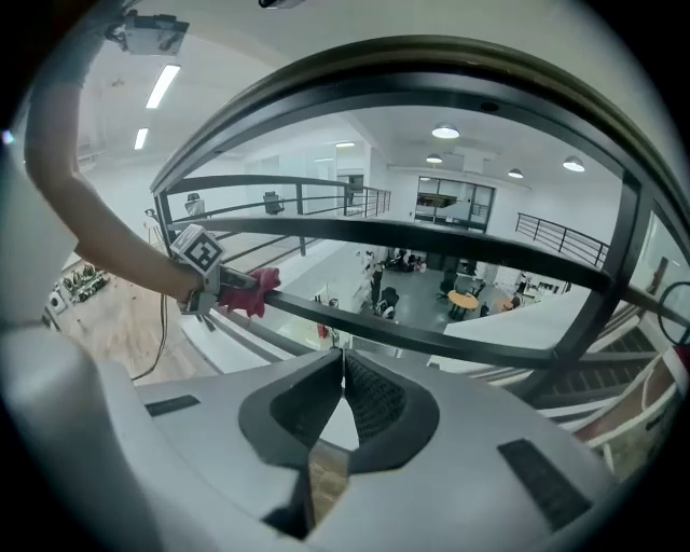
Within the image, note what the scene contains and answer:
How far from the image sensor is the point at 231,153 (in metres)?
4.840

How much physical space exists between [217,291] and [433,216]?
8284mm

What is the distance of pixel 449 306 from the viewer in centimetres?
525.9

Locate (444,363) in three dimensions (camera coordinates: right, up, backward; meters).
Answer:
(1.467, -1.337, -2.012)

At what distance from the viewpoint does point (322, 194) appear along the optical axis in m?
4.865

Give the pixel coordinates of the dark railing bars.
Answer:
(430,247)

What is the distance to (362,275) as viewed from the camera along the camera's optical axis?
4.681 m

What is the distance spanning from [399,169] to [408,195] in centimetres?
119.7

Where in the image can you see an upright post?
(605, 279)

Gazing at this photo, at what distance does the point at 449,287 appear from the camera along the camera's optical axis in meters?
5.408

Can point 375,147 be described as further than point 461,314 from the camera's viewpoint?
No

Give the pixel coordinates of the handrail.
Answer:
(453,343)

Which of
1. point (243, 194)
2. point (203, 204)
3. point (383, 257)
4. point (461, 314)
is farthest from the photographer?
point (383, 257)

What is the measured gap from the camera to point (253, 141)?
468.1 cm

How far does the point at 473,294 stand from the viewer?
4780 mm

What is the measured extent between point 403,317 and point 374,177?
4458 mm

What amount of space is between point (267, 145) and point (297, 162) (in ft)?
5.202

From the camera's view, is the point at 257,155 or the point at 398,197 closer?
the point at 257,155

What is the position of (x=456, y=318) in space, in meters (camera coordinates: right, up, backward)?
(3.641, -1.481, -4.645)

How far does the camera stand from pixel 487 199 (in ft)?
18.068
